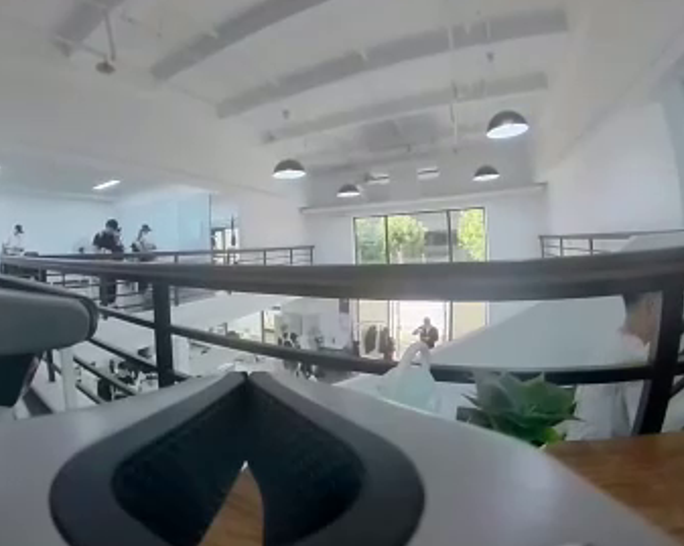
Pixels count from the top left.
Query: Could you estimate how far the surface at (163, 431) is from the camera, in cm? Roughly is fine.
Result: Its depth is about 7 centimetres.
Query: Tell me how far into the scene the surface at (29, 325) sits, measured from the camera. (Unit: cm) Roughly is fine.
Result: I'd say 9 centimetres.
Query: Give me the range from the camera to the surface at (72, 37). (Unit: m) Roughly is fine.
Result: Maybe 1.91 metres.
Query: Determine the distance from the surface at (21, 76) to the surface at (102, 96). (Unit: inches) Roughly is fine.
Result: About 45 inches.
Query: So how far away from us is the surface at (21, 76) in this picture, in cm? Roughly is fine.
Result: The surface at (21, 76) sits about 180 centimetres away.
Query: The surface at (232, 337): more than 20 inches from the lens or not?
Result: Yes.
